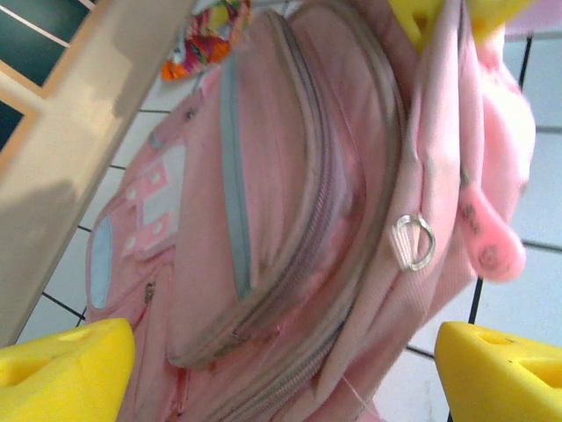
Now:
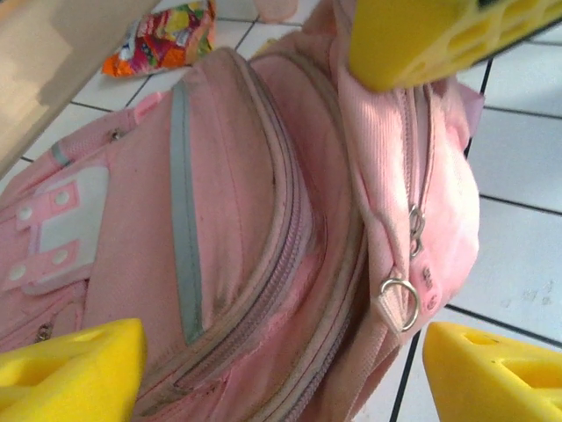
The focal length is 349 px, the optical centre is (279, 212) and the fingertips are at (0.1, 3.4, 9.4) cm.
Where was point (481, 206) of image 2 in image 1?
[537, 136]
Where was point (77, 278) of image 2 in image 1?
[169, 245]
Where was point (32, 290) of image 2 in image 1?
[141, 256]
